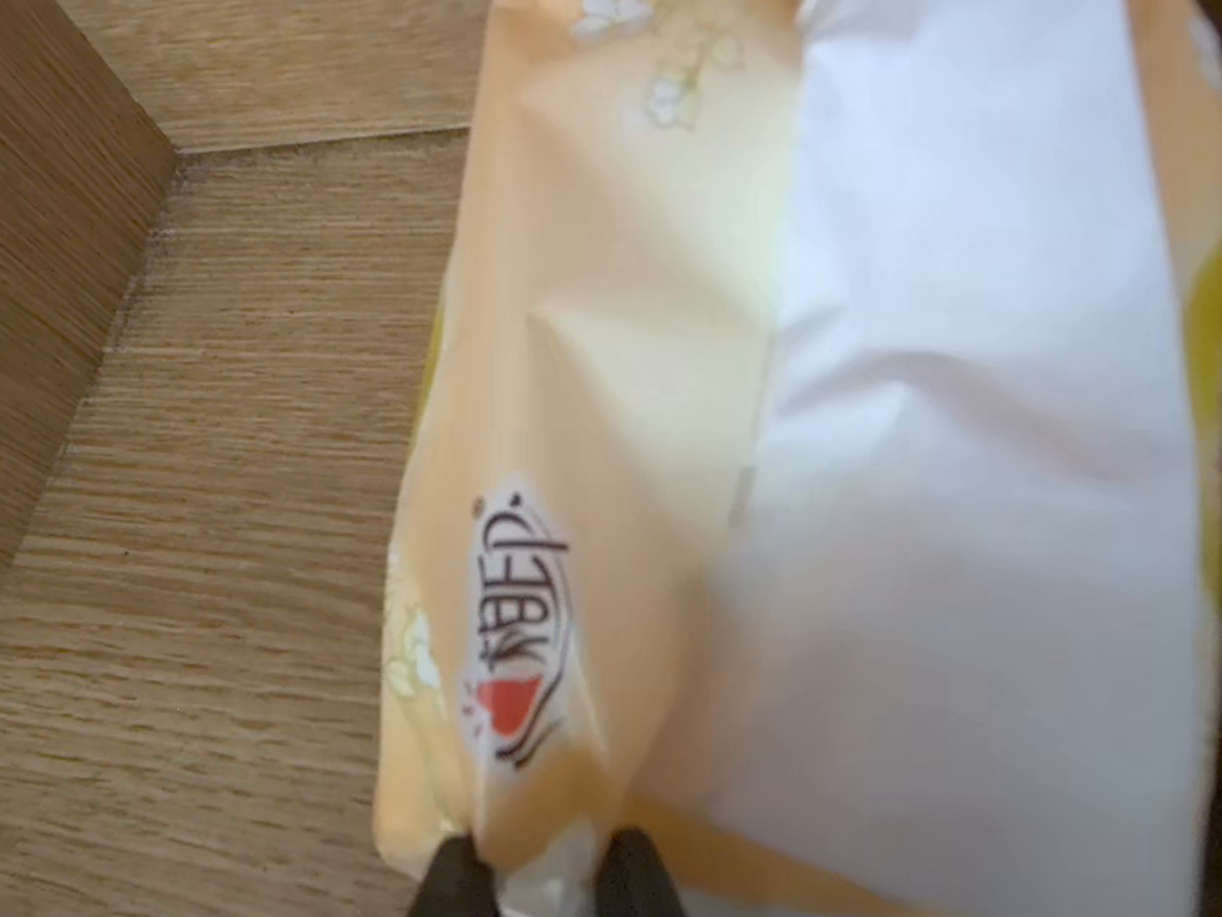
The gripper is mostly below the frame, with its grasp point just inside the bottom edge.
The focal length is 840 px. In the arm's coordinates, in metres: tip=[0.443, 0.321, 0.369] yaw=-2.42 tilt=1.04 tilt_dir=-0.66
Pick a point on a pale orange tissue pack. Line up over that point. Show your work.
Pale orange tissue pack: pixel (581, 396)
Spot straight below the gripper: (539, 885)
Gap right in the image ≈ 0.010 m
Gap up in the image ≈ 0.047 m
Image right, in the arm's axes = (cos(yaw), sin(yaw)) = (cos(-2.42), sin(-2.42)) = (-0.751, -0.661)
Image up, in the arm's axes = (-sin(yaw), cos(yaw)) = (0.661, -0.751)
Move = gap right · image right + gap up · image up = 0.010 · (-0.751, -0.661) + 0.047 · (0.661, -0.751) = (0.024, -0.042) m
Goal = tip + move = (0.443, 0.321) + (0.024, -0.042) = (0.467, 0.279) m
Distance to move = √(0.024² + (-0.042)²) = 0.048 m
Lined up before moving (within 0.02 m)? 0.048 ≥ 0.02, so no
